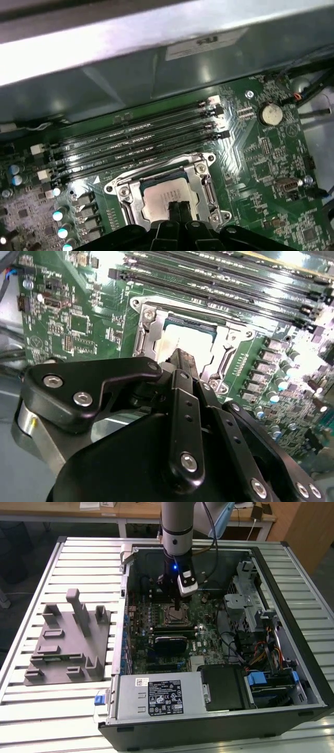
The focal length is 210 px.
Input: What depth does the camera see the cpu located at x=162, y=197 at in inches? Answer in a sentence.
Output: The image puts the cpu located at x=162, y=197 at a depth of 7.0 inches.
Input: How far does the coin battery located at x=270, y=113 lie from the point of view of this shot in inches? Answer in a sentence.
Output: The coin battery located at x=270, y=113 has a depth from the camera of 7.5 inches.
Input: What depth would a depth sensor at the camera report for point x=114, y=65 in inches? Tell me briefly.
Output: Along the camera's viewing axis, point x=114, y=65 is 3.1 inches out.
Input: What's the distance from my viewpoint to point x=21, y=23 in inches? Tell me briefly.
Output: Point x=21, y=23 lies at roughly 1.3 inches from the camera.
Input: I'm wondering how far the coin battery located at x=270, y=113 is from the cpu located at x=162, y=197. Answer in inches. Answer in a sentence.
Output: The real-world distance between the cpu located at x=162, y=197 and the coin battery located at x=270, y=113 is approximately 4.9 inches.
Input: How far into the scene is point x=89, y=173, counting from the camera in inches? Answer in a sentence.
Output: From the viewpoint of this photo, point x=89, y=173 is 7.1 inches away.
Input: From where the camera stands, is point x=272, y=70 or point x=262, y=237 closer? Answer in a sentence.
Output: Weighing point x=272, y=70 against point x=262, y=237 for camera distance, the nearer is point x=262, y=237.
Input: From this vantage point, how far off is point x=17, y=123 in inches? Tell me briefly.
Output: Along the camera's viewing axis, point x=17, y=123 is 5.5 inches out.
